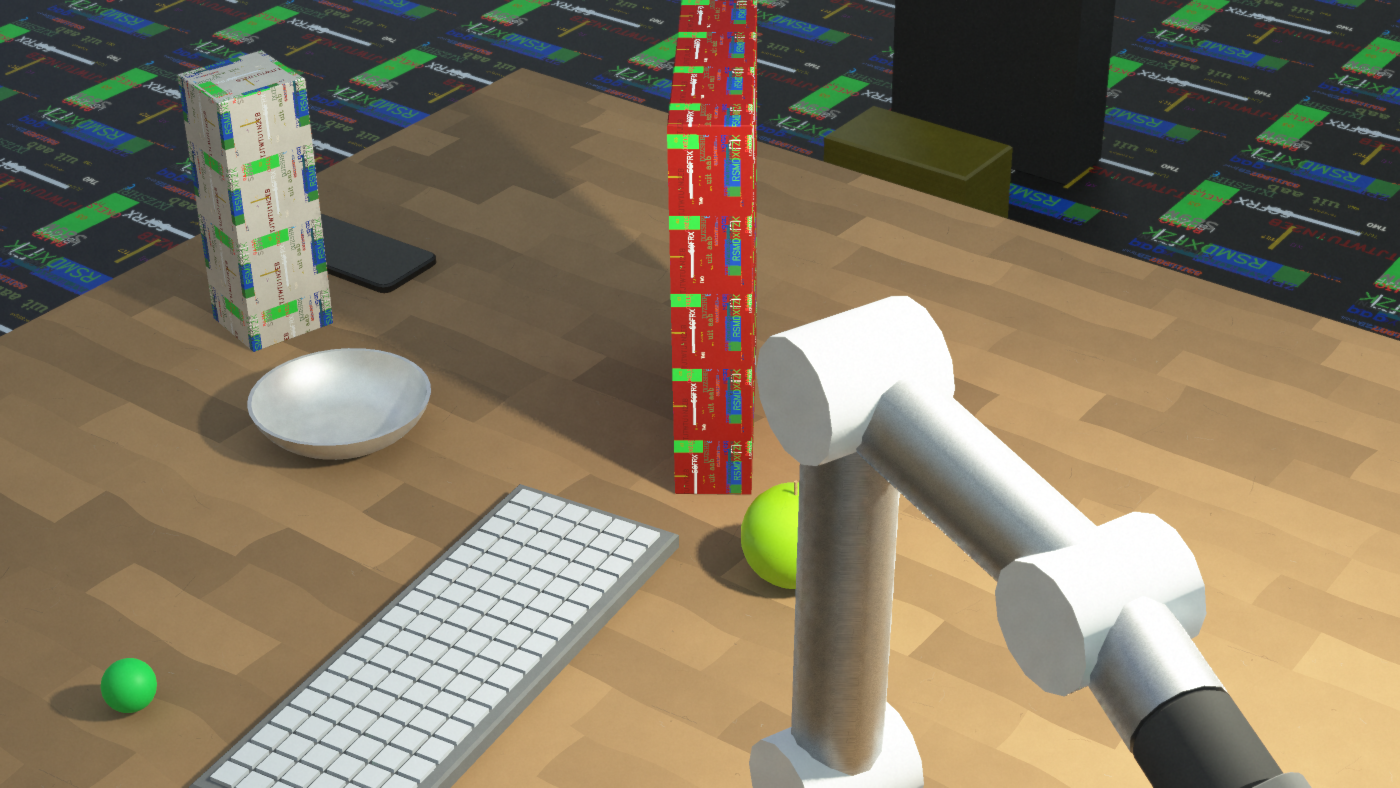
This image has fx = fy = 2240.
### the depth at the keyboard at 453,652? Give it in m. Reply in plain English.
I'd say 1.42 m.

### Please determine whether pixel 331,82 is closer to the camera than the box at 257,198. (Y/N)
N

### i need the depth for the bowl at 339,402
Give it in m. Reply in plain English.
Roughly 1.69 m.

